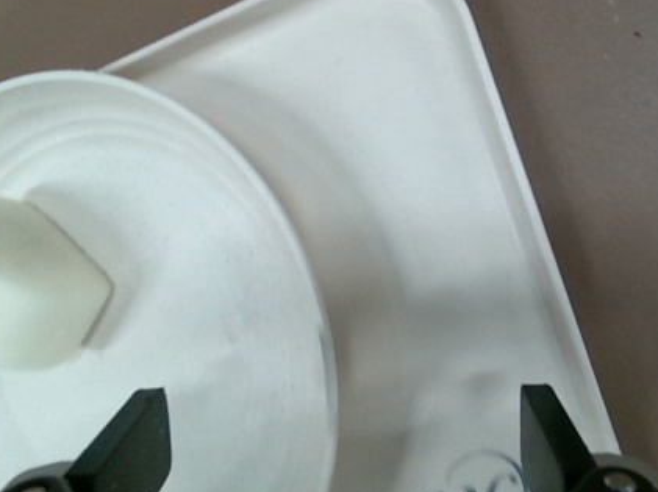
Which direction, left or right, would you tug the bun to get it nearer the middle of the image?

right

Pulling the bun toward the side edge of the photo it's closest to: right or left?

left

